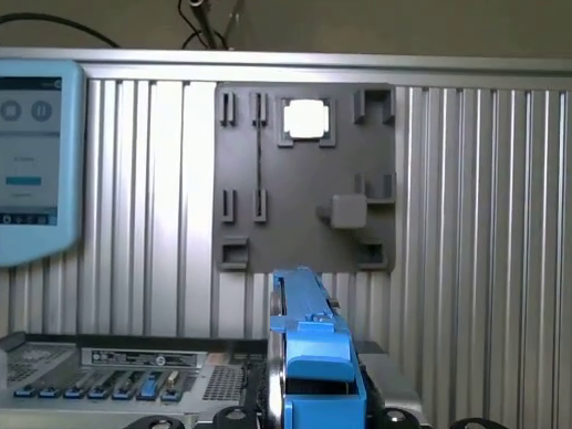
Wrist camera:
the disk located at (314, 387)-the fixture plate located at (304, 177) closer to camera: The disk
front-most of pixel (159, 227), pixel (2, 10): Pixel (159, 227)
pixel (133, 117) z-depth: 50.1 centimeters
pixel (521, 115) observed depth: 51.7 centimeters
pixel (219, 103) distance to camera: 47.6 centimeters
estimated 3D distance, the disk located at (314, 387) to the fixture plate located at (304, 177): 40.7 centimeters
